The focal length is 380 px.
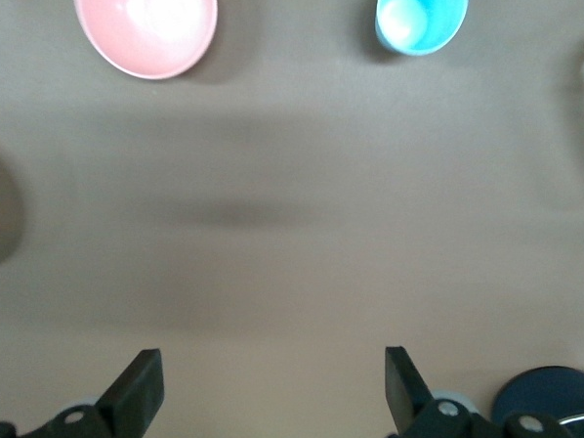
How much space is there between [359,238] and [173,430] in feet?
1.377

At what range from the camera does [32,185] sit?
1.591 feet

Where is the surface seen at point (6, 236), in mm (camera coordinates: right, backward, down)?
(-382, -509, 23)

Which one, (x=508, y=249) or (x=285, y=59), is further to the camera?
(x=508, y=249)

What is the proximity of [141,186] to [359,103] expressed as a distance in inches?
11.21

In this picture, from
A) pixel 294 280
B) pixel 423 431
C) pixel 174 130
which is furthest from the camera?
pixel 294 280

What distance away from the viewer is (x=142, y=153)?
0.462m

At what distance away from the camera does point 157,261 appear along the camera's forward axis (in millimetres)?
504

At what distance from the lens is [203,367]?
21.55 inches

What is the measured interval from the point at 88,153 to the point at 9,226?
157mm

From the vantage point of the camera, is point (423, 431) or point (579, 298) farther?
point (579, 298)

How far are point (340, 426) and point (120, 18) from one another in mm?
603

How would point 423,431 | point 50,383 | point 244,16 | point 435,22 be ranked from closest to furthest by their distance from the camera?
point 423,431, point 435,22, point 244,16, point 50,383

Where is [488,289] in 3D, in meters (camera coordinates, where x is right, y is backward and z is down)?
(0.254, -0.480, 0.091)

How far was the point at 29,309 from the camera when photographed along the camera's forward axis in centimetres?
54.1

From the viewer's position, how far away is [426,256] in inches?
18.61

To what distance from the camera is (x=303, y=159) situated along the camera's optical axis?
1.471 ft

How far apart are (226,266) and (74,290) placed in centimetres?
22.0

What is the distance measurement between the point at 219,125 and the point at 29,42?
9.20 inches

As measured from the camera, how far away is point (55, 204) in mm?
491

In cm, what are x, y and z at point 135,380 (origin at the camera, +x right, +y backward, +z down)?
(-5.2, -12.6, 5.4)

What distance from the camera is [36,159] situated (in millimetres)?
475

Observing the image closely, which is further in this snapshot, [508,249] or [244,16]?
[508,249]
